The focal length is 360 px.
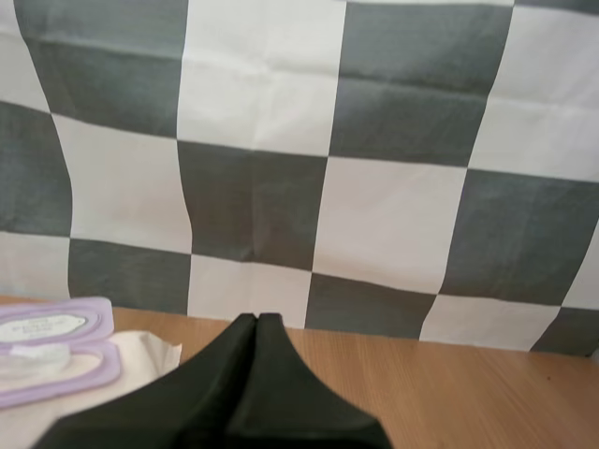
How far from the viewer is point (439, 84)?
362 mm

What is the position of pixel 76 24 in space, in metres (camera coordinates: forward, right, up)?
(0.356, -0.224, 0.202)

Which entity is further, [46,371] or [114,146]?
[114,146]

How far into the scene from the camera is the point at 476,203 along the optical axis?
41.0 centimetres

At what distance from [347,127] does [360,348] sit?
0.272 metres

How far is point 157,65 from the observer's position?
359 millimetres

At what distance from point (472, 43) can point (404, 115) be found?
0.092 m

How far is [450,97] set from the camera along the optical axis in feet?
1.206

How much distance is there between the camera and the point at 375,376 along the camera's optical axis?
41.2cm

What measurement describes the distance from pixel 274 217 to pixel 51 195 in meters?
0.281

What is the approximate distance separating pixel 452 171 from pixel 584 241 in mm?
182

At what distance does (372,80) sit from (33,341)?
0.385 m

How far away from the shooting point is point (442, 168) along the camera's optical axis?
396mm

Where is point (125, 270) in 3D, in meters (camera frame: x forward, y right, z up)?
(0.469, -0.229, -0.055)

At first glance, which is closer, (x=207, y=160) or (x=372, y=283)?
(x=207, y=160)

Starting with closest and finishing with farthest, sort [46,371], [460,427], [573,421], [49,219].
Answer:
[46,371] < [460,427] < [573,421] < [49,219]

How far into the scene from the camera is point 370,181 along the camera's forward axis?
394 mm

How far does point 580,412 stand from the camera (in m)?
0.396

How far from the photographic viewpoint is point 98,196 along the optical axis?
44.0 centimetres

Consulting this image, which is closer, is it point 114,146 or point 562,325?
point 114,146

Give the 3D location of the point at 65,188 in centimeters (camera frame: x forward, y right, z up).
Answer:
(44.2, -29.1, 4.9)

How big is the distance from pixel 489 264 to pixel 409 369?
0.519 feet

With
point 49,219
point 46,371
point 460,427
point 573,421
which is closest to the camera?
point 46,371
